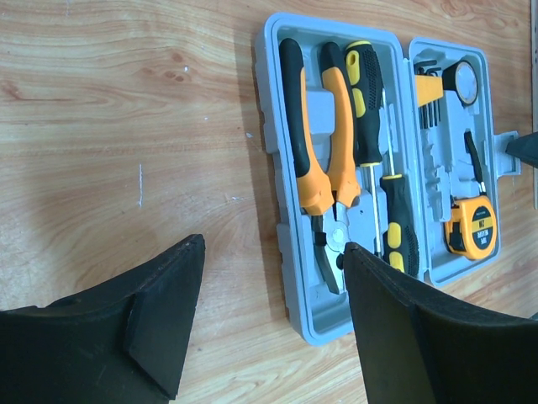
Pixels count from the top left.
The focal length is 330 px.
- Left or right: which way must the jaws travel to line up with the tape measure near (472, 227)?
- Right.
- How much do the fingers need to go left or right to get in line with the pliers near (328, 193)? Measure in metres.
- 0.033 m right.
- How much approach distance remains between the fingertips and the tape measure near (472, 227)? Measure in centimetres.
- ~9.3 cm.
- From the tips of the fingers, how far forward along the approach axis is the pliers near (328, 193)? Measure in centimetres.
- ~5.5 cm.
